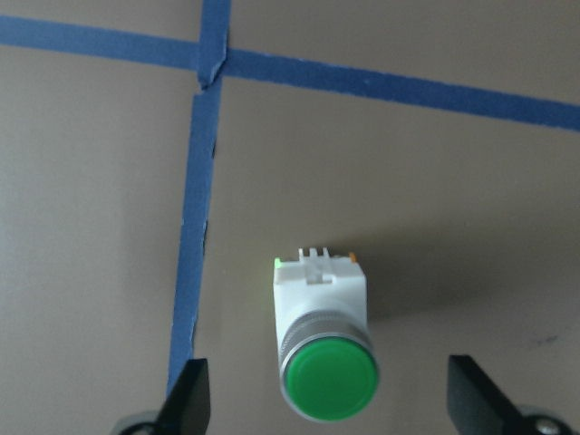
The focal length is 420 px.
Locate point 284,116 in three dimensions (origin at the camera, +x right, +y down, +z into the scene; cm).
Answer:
(-0.4, -3.7, 15.7)

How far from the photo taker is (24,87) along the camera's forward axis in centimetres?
15.3

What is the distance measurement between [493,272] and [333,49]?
109mm

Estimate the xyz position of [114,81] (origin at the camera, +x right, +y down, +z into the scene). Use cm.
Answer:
(-6.6, -4.9, 15.3)

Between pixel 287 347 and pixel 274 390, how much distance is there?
0.07m

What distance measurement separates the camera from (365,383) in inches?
4.38

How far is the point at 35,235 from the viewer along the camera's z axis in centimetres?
16.4

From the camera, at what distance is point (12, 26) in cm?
14.8

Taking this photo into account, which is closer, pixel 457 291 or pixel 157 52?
pixel 157 52

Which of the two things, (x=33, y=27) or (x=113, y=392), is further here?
(x=113, y=392)

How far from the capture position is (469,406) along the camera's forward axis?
0.13 meters

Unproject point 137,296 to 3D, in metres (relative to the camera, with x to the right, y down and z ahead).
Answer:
(-0.064, 0.033, 0.170)

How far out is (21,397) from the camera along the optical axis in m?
0.18

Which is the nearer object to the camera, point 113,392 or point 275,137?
point 275,137

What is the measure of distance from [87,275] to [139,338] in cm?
3.3

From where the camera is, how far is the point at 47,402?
0.586ft

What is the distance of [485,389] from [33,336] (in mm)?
171

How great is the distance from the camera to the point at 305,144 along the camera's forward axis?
15.9 cm

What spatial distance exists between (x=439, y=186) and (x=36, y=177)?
15.5 cm

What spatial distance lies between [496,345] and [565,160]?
0.264ft

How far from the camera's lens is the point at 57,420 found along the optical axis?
180 millimetres
